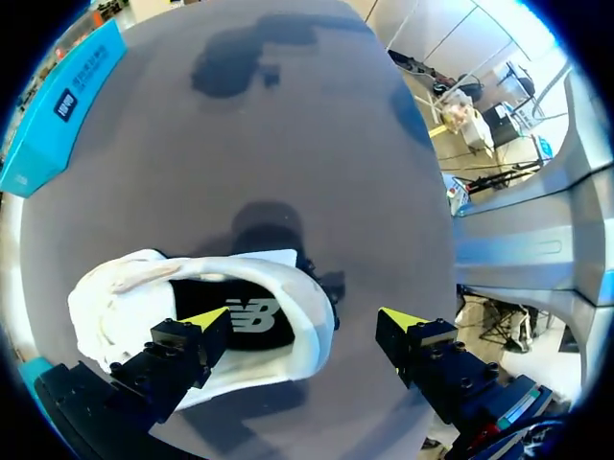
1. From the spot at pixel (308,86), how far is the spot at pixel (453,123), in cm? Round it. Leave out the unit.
190
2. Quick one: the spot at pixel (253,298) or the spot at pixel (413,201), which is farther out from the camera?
spot at pixel (413,201)
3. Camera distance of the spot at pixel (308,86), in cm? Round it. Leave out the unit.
23
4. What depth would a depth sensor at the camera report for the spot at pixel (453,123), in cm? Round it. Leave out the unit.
128
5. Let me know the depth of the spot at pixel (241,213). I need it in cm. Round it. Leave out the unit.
20
